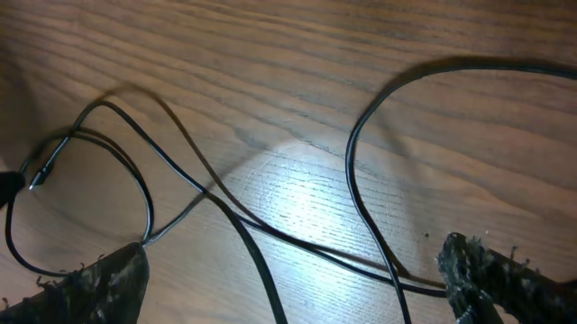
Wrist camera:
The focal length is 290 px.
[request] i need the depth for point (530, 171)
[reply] 17.3 cm
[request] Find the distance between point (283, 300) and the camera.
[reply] 26.6 cm
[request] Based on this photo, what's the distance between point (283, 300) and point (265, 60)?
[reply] 20.7 cm
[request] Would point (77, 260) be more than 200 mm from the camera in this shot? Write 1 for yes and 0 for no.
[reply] 1
